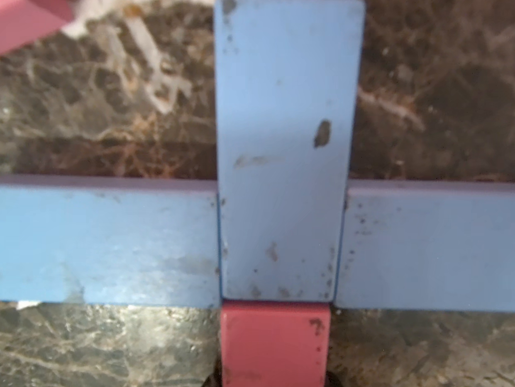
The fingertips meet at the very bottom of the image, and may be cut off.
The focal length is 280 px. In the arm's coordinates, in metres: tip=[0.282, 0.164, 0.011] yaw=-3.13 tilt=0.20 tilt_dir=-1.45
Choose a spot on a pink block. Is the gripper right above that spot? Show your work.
Pink block: at (276, 336)
Going straight down, the gripper lands at: (269, 385)
Error right in the picture ~ 0.001 m
Error up in the picture ~ 0.029 m
Picture right, in the arm's axes = (cos(yaw), sin(yaw)) = (cos(-3.13), sin(-3.13)) = (-1.000, -0.012)
Picture up, in the arm's axes = (-sin(yaw), cos(yaw)) = (0.012, -1.000)
Move = error right * picture right + error up * picture up = 0.001 * (-1.000, -0.012) + 0.029 * (0.012, -1.000) = (-0.001, -0.029) m
New position = tip + move = (0.282, 0.164) + (-0.001, -0.029) = (0.281, 0.135) m
Distance to move = sqrt((-0.001)**2 + (-0.029)**2) = 0.029 m
Lined up (within 0.02 m)? 0.029 >= 0.02, so no
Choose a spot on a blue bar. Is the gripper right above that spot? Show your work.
Blue bar: at (93, 240)
Going straight down, the gripper lands at: (269, 385)
Error right in the picture ~ -0.042 m
Error up in the picture ~ 0.052 m
Picture right, in the arm's axes = (cos(yaw), sin(yaw)) = (cos(-3.13), sin(-3.13)) = (-1.000, -0.012)
Picture up, in the arm's axes = (-sin(yaw), cos(yaw)) = (0.012, -1.000)
Move = error right * picture right + error up * picture up = -0.042 * (-1.000, -0.012) + 0.052 * (0.012, -1.000) = (0.043, -0.051) m
New position = tip + move = (0.282, 0.164) + (0.043, -0.051) = (0.325, 0.113) m
Distance to move = sqrt(0.043**2 + (-0.051)**2) = 0.067 m
Lined up (within 0.02 m)? 0.067 >= 0.02, so no
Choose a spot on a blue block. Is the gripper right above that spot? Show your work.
Blue block: at (273, 245)
Going straight down, the gripper lands at: (269, 385)
Error right in the picture ~ 0.001 m
Error up in the picture ~ 0.052 m
Picture right, in the arm's axes = (cos(yaw), sin(yaw)) = (cos(-3.13), sin(-3.13)) = (-1.000, -0.012)
Picture up, in the arm's axes = (-sin(yaw), cos(yaw)) = (0.012, -1.000)
Move = error right * picture right + error up * picture up = 0.001 * (-1.000, -0.012) + 0.052 * (0.012, -1.000) = (0.000, -0.052) m
New position = tip + move = (0.282, 0.164) + (0.000, -0.052) = (0.282, 0.112) m
Distance to move = sqrt(0.000**2 + (-0.052)**2) = 0.052 m
Lined up (within 0.02 m)? 0.052 >= 0.02, so no
